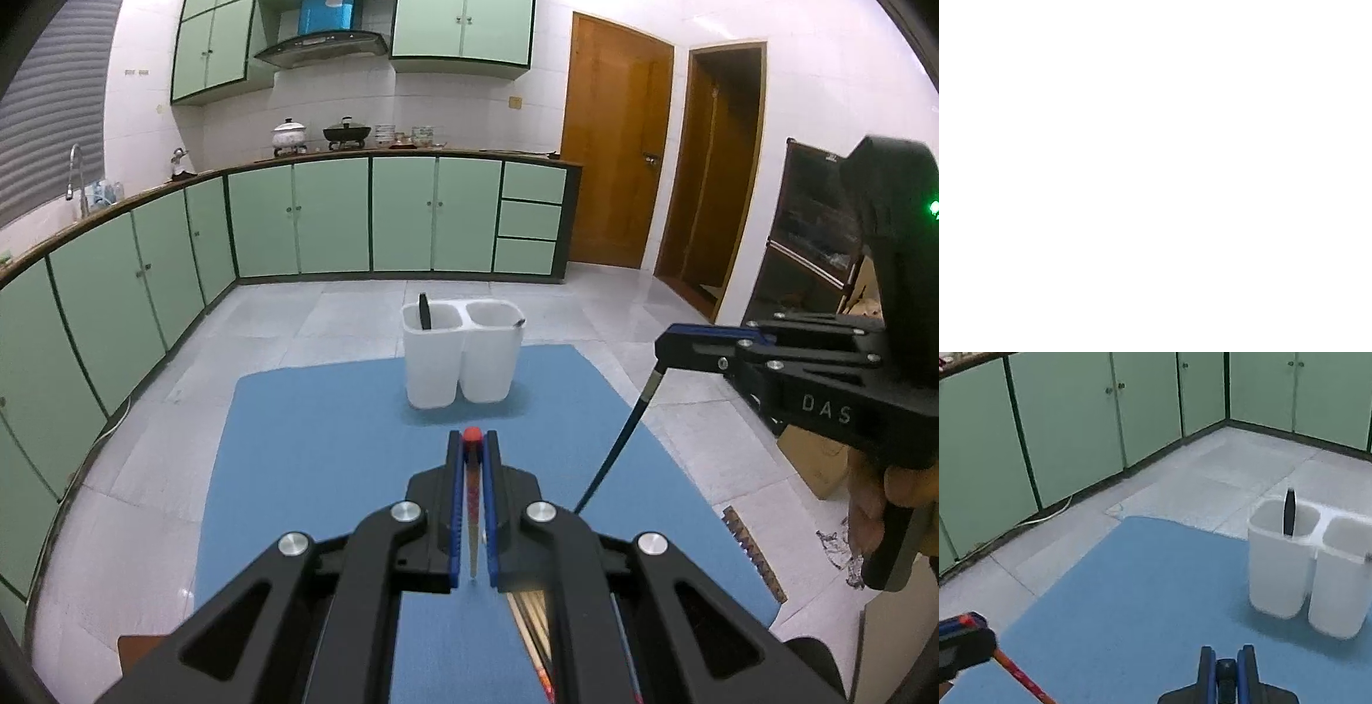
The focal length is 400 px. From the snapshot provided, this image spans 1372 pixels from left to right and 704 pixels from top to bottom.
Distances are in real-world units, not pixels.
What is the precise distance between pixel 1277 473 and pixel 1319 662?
1.59 m

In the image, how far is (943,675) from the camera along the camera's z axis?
13.8 centimetres

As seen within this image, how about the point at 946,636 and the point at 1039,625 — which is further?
the point at 1039,625

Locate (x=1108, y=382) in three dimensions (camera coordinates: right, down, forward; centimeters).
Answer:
(-23.2, -66.4, 171.1)

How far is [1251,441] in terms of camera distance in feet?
7.33

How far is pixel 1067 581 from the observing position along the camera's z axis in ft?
1.83

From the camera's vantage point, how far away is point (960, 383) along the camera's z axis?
124.8 centimetres

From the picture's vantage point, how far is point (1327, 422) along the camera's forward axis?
197.8 centimetres

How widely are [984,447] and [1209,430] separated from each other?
1470 millimetres

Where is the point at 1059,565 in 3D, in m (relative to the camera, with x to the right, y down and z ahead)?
(-0.363, 0.137, 1.452)

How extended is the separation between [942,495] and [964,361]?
0.50 meters

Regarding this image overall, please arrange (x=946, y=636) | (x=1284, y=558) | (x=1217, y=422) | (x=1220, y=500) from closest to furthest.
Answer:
(x=946, y=636), (x=1284, y=558), (x=1220, y=500), (x=1217, y=422)

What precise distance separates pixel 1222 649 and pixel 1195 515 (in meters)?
1.22

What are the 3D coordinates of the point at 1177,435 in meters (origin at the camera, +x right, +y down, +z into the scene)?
(0.114, -0.522, 2.177)

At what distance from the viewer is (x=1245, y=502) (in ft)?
5.46

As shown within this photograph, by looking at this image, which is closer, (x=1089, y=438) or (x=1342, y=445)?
(x=1089, y=438)

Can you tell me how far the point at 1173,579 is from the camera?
1.736 ft

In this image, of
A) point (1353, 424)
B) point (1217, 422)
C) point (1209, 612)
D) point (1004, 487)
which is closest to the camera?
point (1209, 612)

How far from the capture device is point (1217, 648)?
421mm

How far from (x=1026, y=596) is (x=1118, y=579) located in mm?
902

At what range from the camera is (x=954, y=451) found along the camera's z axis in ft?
4.34

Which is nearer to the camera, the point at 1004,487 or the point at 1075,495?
the point at 1004,487

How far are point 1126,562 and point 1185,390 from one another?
5.716 feet
